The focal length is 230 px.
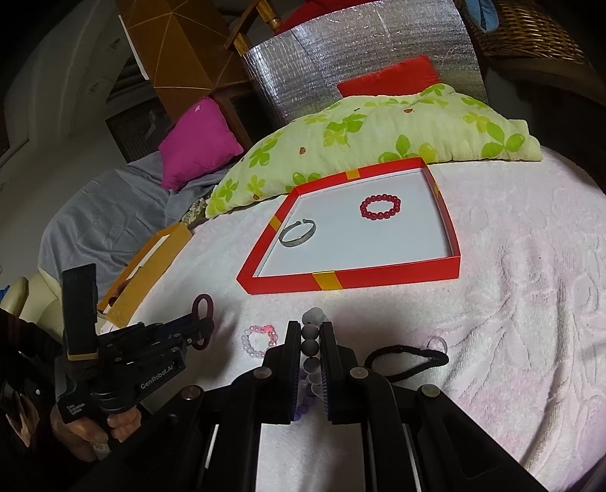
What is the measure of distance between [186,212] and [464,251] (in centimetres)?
78.9

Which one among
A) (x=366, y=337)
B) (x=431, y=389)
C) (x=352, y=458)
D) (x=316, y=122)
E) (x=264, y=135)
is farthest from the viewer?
(x=264, y=135)

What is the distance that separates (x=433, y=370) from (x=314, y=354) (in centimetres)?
10.3

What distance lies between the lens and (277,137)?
0.55 meters

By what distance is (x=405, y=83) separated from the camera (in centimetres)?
60.6

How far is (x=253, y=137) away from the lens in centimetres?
96.7

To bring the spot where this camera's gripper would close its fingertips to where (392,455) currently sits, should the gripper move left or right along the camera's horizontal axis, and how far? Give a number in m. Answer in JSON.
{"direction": "right", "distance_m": 0.019}

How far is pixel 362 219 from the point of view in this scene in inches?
12.65

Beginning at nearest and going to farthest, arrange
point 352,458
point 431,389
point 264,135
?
point 431,389 < point 352,458 < point 264,135

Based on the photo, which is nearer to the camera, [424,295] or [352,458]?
[352,458]

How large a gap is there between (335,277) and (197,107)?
99.7 centimetres

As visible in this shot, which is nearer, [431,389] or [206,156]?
[431,389]

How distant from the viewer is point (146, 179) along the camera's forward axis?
0.76m

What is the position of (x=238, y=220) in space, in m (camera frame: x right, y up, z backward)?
(-0.170, 0.116, -0.556)

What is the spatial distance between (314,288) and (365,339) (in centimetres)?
8.8

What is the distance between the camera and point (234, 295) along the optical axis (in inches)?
12.97

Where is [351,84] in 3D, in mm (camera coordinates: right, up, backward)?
(180, 742, -719)

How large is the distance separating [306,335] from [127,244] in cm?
82.5

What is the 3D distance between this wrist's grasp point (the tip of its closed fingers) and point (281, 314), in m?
0.14

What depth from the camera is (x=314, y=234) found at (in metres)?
0.35

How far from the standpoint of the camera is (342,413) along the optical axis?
63mm

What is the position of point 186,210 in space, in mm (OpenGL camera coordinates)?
(-419, 195, -714)

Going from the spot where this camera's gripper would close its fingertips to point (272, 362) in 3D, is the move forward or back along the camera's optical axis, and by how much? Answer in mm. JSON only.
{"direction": "back", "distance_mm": 39}

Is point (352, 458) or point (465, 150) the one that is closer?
point (352, 458)

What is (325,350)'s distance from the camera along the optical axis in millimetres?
94

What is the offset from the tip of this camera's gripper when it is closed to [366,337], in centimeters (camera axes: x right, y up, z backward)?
(5.2, -2.6, -6.8)

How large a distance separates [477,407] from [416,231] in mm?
207
